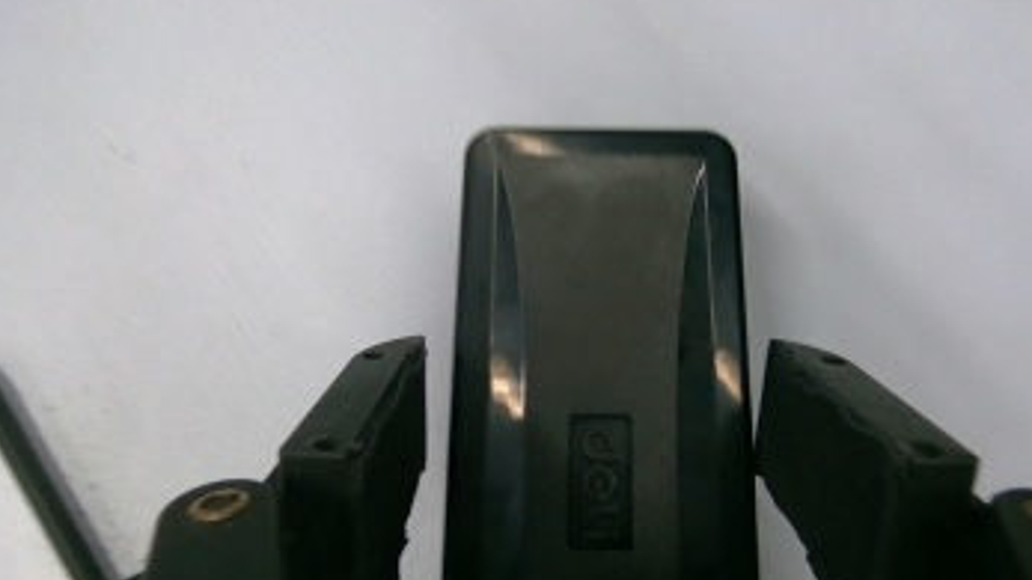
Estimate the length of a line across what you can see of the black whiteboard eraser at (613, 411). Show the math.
True size: about 4.0 cm
Edges: (453, 411), (747, 411)
Size in the image = 747 - 453 = 294 px
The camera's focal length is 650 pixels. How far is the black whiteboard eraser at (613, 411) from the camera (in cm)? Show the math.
Depth = focal length * true size / size in the image = 650 * 4.0 / 294 = 8.8 cm
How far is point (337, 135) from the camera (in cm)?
14.9
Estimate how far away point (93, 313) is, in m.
0.141
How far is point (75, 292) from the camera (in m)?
0.142
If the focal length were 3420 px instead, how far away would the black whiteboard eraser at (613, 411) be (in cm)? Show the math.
Depth = focal length * true size / size in the image = 3420 * 4.0 / 294 = 46.5 cm
